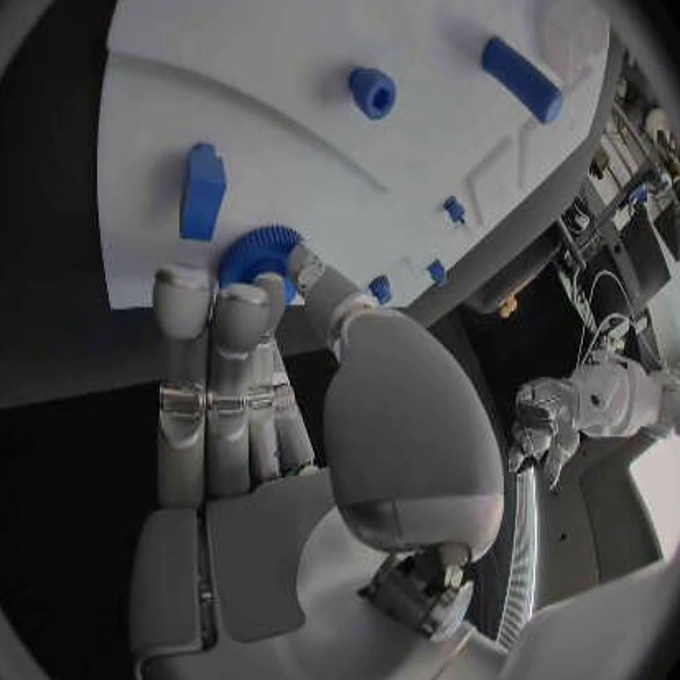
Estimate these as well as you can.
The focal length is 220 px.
(1) Please report the distance between the lens and the blue block seen at (201, 191). Don't use digits.
Solution: Six centimetres
(2) Please report the distance between the lens and the blue gear seen at (259, 252). Don't use digits.
Solution: Eleven centimetres
(3) Please report the distance between the lens and pixel (185, 216). Don't use digits.
Solution: Six centimetres
(4) Please report the distance between the lens and pixel (318, 367). Don't use digits.
Solution: Eighty-one centimetres
